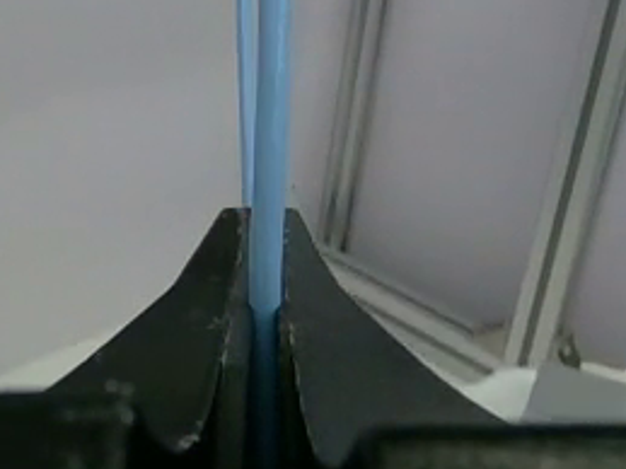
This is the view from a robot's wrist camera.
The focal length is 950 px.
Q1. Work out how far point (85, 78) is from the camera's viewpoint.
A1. about 76.1 cm

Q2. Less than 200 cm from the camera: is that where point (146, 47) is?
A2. yes

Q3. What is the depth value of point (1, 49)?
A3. about 68.8 cm

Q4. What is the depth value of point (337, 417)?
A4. about 7.5 cm

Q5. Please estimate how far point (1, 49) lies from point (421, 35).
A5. about 44.3 cm

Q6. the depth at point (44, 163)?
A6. about 76.9 cm

